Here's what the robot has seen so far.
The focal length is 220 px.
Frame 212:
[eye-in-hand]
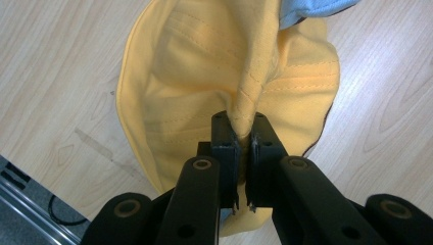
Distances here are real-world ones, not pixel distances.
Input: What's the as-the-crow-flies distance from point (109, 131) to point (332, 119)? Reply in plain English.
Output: Around 10.0 inches.
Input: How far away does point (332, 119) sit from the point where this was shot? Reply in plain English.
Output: I'd estimate 9.5 inches.
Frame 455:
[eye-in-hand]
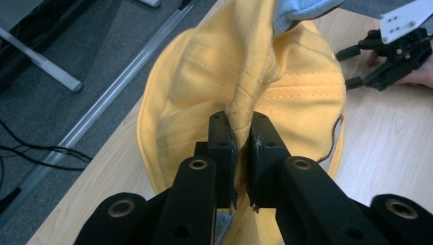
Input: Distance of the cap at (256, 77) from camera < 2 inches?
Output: No
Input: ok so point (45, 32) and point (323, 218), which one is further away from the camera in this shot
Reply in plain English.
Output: The more distant is point (45, 32).
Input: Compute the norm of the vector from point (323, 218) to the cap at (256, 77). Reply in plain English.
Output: Somewhere around 2.1 inches.
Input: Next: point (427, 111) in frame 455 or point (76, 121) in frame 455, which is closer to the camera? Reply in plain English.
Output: Point (427, 111) in frame 455 is closer.
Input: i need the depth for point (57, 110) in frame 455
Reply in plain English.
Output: I'd estimate 49.2 inches.
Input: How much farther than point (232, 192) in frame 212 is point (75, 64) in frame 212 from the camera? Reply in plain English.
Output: Around 7.0 inches deeper.
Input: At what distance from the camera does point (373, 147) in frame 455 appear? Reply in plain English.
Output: I'd say 15.2 inches.
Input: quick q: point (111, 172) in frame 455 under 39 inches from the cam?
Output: Yes
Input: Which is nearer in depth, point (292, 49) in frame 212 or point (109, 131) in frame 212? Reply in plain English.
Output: It looks like point (292, 49) in frame 212 is nearer.
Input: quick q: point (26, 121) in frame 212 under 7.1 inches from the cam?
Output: No
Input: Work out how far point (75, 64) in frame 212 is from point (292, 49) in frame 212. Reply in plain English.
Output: roughly 9.8 inches
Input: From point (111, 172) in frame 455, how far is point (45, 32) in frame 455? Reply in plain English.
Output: I get 61.5 inches.
